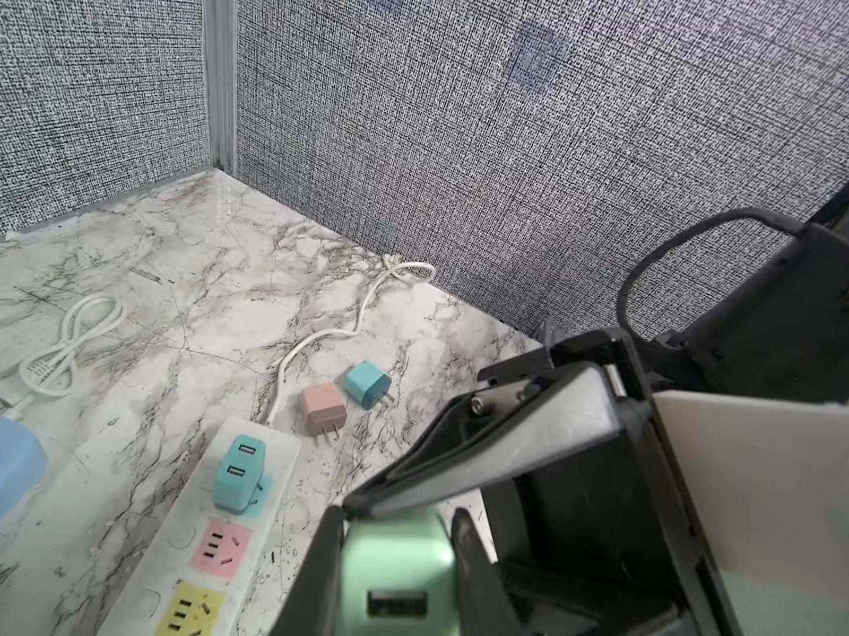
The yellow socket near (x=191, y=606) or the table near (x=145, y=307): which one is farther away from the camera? The table
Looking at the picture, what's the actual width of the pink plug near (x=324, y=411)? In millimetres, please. ~48 mm
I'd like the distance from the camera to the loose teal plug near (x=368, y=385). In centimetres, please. ~42.0 cm
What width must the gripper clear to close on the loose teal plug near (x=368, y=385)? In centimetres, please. ~4.8 cm
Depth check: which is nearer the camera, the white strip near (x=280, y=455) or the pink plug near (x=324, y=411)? The white strip
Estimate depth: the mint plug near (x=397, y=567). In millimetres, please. ~70 mm
